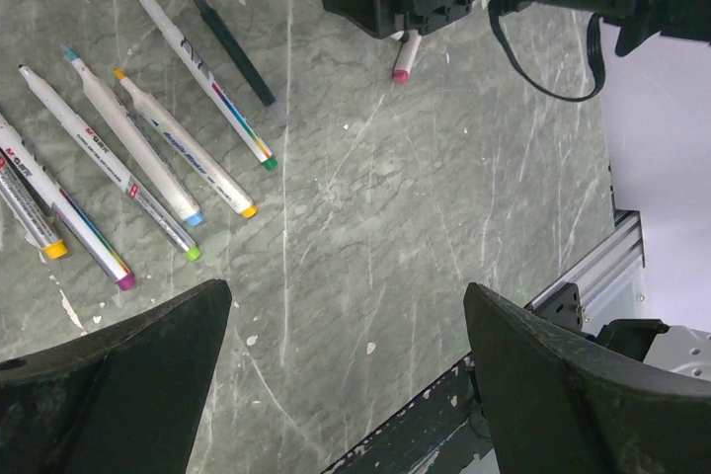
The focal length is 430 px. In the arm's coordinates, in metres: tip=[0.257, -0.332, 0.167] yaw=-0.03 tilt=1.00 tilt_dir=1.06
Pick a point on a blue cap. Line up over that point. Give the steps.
Blue cap: pixel (197, 217)
Going straight down, the gripper lands at: (212, 255)
Error right in the picture: about -0.013 m
Error up in the picture: about 0.025 m
Picture right, in the arm's axes = (cos(yaw), sin(yaw)) = (cos(-0.03), sin(-0.03)) = (1.000, -0.030)
Picture up, in the arm's axes = (-sin(yaw), cos(yaw)) = (0.030, 1.000)
Move = error right * picture right + error up * picture up = -0.013 * (1.000, -0.030) + 0.025 * (0.030, 1.000) = (-0.012, 0.025) m
Goal = tip + move = (0.257, -0.332) + (-0.012, 0.025) = (0.245, -0.307) m
Distance to move = sqrt((-0.012)^2 + 0.025^2) = 0.028 m
Already lined up (within 0.02 m)? 0.028 >= 0.02, so no
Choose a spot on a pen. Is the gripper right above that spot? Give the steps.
Pen: pixel (75, 125)
Going straight down, the gripper lands at: (212, 255)
Error right in the picture: about -0.075 m
Error up in the picture: about 0.072 m
Picture right, in the arm's axes = (cos(yaw), sin(yaw)) = (cos(-0.03), sin(-0.03)) = (1.000, -0.030)
Picture up, in the arm's axes = (-sin(yaw), cos(yaw)) = (0.030, 1.000)
Move = error right * picture right + error up * picture up = -0.075 * (1.000, -0.030) + 0.072 * (0.030, 1.000) = (-0.073, 0.074) m
Goal = tip + move = (0.257, -0.332) + (-0.073, 0.074) = (0.184, -0.258) m
Distance to move = sqrt((-0.073)^2 + 0.074^2) = 0.104 m
Lined up (within 0.02 m)? 0.104 >= 0.02, so no
